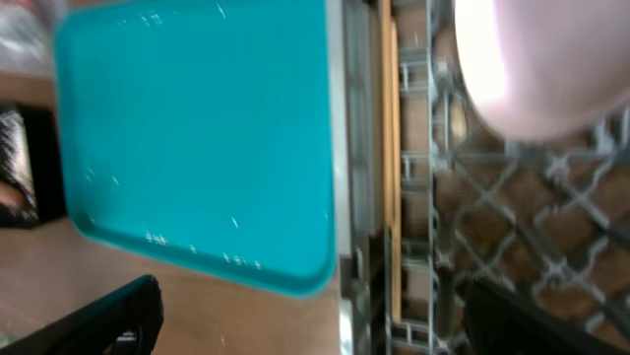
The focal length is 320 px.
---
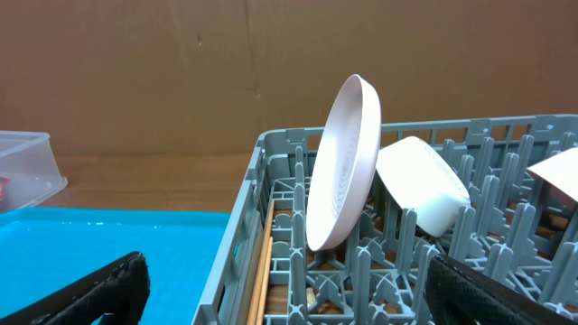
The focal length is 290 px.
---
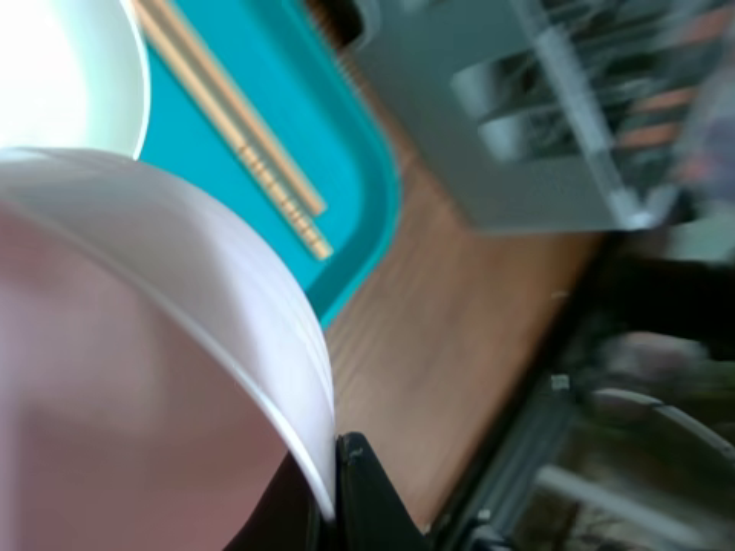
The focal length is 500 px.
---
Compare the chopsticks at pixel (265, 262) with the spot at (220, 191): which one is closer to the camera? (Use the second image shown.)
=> The chopsticks at pixel (265, 262)
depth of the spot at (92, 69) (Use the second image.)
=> 62.0 cm
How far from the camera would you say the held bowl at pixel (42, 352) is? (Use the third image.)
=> 12.1 cm
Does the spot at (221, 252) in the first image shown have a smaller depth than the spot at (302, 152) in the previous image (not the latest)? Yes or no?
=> Yes
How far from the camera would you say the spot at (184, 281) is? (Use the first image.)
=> 40.2 cm
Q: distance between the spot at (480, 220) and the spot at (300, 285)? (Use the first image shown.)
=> 17.7 cm
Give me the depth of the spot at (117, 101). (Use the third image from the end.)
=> 41.2 cm
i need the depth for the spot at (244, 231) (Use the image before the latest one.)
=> 28.8 cm
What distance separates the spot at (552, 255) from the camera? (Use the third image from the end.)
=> 23.1 cm
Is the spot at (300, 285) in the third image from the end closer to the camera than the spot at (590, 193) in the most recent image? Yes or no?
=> No
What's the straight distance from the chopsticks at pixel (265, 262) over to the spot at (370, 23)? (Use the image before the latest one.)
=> 44.2 cm
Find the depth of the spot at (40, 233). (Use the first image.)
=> 53.1 cm
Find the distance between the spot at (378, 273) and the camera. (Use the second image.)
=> 30.3 cm
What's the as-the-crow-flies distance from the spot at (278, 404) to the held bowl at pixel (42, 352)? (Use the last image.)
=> 9.0 cm
